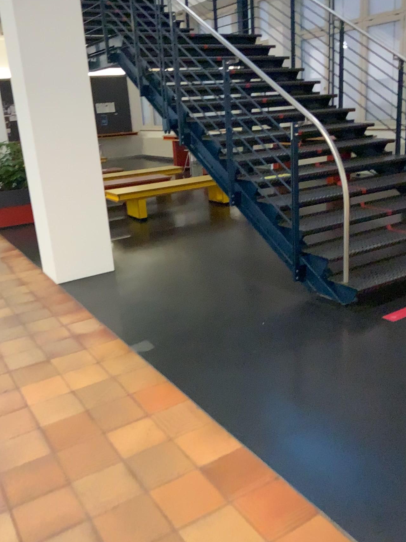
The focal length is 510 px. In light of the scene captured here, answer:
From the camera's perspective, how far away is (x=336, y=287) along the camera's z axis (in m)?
3.99

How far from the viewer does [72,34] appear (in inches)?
171

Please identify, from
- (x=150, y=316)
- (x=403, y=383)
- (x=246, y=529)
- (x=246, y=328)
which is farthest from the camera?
(x=150, y=316)

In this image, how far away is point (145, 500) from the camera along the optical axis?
2.07m

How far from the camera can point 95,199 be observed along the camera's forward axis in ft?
16.0

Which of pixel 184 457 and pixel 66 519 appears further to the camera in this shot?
pixel 184 457

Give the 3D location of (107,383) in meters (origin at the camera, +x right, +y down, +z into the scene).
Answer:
(-0.56, 0.66, 2.99)

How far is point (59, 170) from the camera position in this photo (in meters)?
4.63

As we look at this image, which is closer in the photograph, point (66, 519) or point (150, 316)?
point (66, 519)

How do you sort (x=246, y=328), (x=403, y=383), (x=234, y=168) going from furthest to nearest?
(x=234, y=168)
(x=246, y=328)
(x=403, y=383)

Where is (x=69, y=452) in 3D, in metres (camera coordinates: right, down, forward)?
(-0.63, 0.85, 2.39)

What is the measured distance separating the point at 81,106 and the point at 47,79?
35cm

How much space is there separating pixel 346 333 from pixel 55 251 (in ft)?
9.13

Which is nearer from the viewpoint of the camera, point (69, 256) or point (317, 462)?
point (317, 462)

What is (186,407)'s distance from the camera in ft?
8.88

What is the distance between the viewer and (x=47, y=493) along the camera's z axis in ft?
7.03

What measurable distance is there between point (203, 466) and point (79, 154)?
10.9ft

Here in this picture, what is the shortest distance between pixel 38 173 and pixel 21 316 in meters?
1.38

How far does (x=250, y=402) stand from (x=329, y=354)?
0.72 meters

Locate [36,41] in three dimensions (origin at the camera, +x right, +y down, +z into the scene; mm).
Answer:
(-1444, -1982, 4328)

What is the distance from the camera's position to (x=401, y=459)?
2197mm

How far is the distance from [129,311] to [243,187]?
63.5 inches

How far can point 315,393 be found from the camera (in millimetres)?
2753
